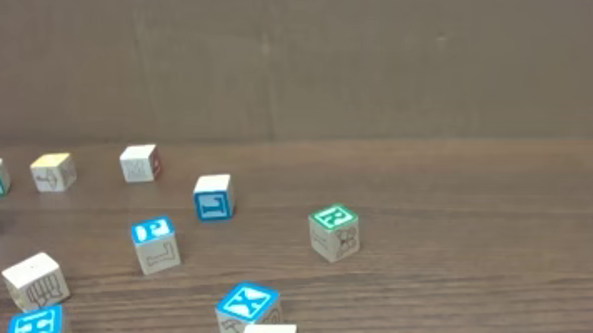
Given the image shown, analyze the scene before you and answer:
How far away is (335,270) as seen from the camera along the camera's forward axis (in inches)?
16.03

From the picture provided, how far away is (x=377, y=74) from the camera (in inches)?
23.36

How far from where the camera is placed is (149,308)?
1.289 feet

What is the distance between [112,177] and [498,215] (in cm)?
40.2

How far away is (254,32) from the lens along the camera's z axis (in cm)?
60.3

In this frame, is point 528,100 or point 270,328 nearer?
point 270,328

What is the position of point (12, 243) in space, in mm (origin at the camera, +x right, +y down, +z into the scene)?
(-251, 69, 498)

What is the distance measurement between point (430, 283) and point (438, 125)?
0.880 ft

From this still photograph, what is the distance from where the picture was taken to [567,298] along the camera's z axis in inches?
13.72

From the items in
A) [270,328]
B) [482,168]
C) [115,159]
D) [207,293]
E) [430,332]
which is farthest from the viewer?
[115,159]

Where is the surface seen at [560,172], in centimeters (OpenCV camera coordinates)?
(25.7, 0.6, 50.6)

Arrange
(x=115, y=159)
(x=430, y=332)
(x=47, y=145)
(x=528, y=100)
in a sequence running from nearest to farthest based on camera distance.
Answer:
(x=430, y=332)
(x=528, y=100)
(x=115, y=159)
(x=47, y=145)

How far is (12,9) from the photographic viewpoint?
65.6cm

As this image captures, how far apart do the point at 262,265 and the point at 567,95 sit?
1.243ft

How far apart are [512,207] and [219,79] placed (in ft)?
1.167

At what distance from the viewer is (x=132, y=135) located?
0.695m

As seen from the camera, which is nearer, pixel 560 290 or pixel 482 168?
pixel 560 290

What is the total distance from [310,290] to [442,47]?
315 mm

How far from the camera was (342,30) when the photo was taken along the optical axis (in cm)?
58.2

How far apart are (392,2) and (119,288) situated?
1.243 ft

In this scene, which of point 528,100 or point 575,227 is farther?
point 528,100

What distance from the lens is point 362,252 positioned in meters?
0.426

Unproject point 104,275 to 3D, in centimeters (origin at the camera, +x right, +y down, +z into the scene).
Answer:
(-15.0, 8.6, 43.6)
